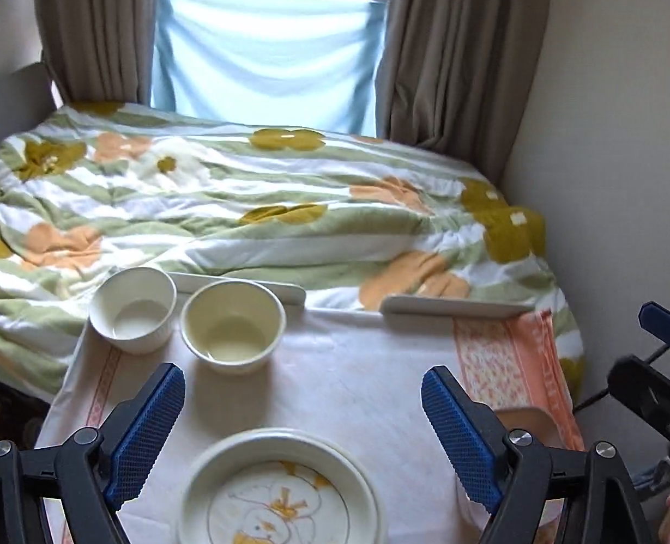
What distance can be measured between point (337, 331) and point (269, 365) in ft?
0.322

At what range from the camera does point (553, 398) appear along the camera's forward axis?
0.372m

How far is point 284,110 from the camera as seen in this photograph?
1.372m

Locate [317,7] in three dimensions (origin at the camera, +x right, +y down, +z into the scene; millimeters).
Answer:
(-45, -1099, 1076)

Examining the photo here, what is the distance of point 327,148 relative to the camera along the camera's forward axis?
3.529 ft

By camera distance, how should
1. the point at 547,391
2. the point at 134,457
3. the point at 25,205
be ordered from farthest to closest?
the point at 25,205 > the point at 547,391 > the point at 134,457

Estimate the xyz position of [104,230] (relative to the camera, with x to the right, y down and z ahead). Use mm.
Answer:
(-598, -115, 724)

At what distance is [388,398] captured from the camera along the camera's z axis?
371 mm

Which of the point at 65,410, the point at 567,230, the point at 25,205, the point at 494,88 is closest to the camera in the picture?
the point at 65,410

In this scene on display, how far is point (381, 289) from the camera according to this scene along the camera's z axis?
2.419ft

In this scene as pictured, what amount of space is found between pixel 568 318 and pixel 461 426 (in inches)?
34.53

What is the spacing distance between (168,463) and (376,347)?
0.283m

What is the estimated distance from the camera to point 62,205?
701 millimetres

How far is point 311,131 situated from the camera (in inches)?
47.01

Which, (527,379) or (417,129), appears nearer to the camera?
(527,379)

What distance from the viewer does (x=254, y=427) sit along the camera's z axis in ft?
1.047

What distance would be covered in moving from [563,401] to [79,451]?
0.497 metres

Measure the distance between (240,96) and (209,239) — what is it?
95.3cm

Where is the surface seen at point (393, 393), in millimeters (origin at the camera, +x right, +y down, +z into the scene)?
(71, 143, 376)

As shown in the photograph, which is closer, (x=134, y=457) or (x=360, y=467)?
(x=134, y=457)

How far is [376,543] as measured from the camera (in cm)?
22.9

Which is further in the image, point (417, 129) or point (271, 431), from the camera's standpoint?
point (417, 129)

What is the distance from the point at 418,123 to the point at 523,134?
46.7cm
